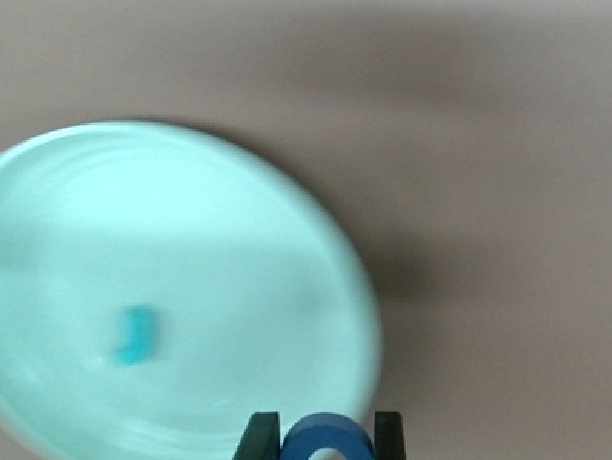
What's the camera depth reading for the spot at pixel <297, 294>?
About 11 inches.
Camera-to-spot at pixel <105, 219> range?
About 11 inches.
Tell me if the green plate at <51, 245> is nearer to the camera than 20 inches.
Yep.
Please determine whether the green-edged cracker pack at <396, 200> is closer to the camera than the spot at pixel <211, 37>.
I can't find the green-edged cracker pack in this picture.
